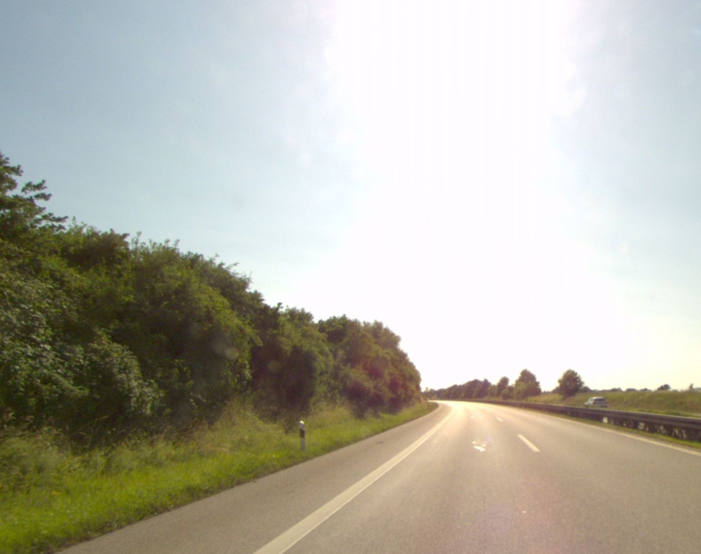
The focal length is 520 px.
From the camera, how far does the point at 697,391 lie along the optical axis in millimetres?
55515

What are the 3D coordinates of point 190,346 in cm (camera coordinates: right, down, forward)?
(-534, 258, 2024)

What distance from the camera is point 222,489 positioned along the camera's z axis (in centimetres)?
967

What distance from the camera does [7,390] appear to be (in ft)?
40.5

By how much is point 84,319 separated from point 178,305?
3.08 meters

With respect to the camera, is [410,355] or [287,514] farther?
[410,355]

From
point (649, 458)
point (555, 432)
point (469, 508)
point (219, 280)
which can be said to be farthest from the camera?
point (219, 280)

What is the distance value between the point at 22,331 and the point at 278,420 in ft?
39.8

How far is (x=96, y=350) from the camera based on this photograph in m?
15.2

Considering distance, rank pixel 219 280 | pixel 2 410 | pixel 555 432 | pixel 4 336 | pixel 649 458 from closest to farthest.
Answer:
pixel 649 458 → pixel 2 410 → pixel 4 336 → pixel 555 432 → pixel 219 280

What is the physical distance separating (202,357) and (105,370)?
5829 mm

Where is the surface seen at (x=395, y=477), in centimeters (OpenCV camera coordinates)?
(89, 411, 1042)

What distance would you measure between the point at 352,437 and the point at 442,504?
12.3 m

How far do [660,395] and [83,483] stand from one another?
216 feet

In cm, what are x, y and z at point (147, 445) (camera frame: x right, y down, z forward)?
(-526, 459, 1517)

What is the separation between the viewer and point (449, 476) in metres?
10.1

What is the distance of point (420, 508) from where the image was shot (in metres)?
7.23

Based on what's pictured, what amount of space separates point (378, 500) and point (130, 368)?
30.3 feet

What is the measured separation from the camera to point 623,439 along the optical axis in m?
15.8

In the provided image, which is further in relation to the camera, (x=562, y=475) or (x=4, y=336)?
(x=4, y=336)

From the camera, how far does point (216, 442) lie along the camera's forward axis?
17.5m

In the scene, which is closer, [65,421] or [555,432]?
[65,421]

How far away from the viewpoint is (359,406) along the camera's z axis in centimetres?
3985
